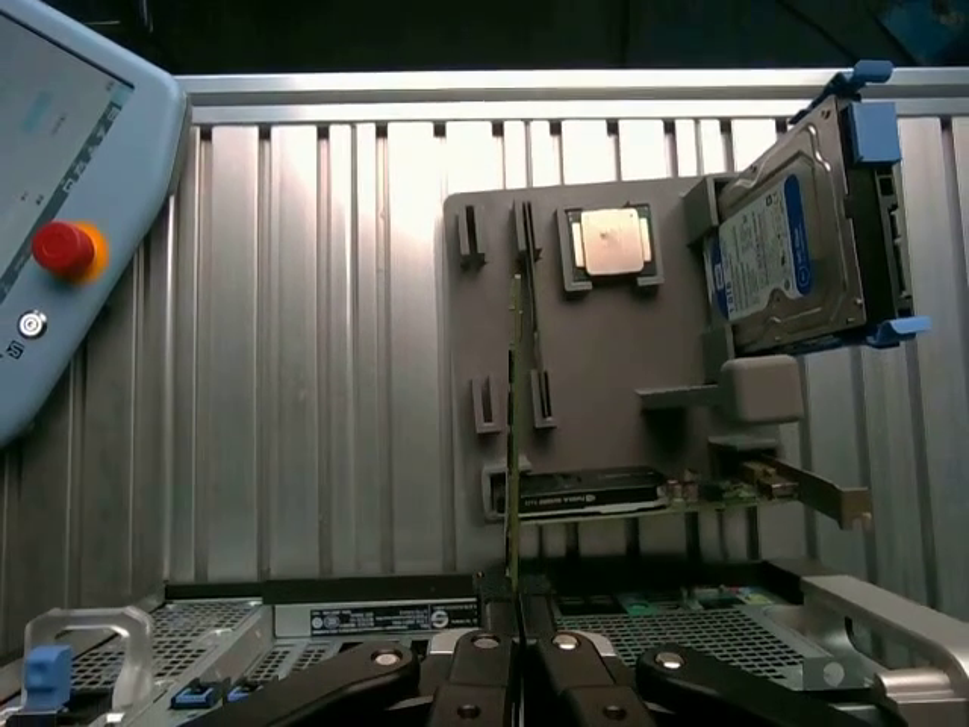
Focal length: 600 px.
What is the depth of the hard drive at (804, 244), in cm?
28.8
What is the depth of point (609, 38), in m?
1.32
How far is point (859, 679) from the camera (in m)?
0.23
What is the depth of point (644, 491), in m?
0.31
